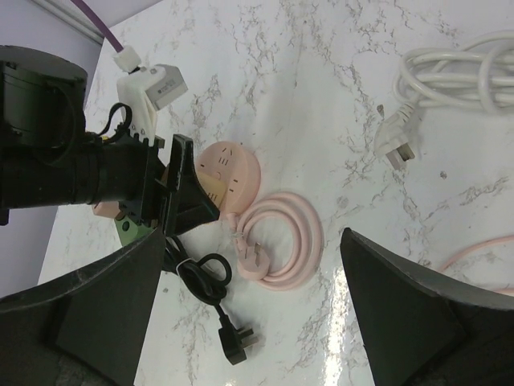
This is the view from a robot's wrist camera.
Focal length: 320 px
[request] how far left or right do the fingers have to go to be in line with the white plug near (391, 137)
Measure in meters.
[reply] right: 0.129
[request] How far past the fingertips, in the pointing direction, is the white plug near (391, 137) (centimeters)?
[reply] 14.6
